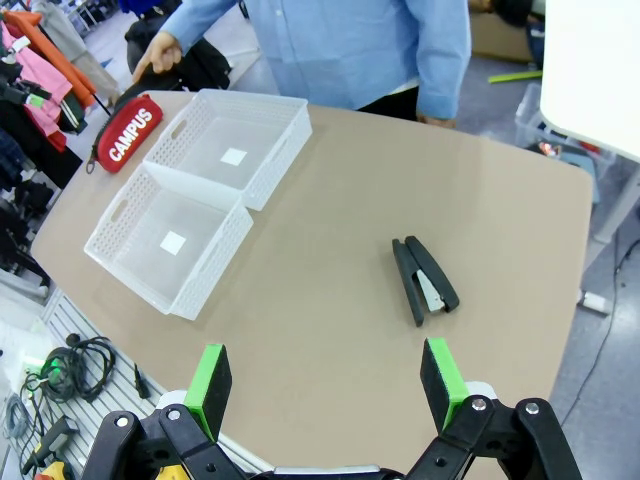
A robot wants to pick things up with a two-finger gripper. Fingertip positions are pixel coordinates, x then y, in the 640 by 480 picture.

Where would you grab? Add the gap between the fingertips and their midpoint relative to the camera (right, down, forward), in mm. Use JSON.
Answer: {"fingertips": [[396, 288], [448, 271]], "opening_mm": 75, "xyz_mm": [138, 45, 475]}

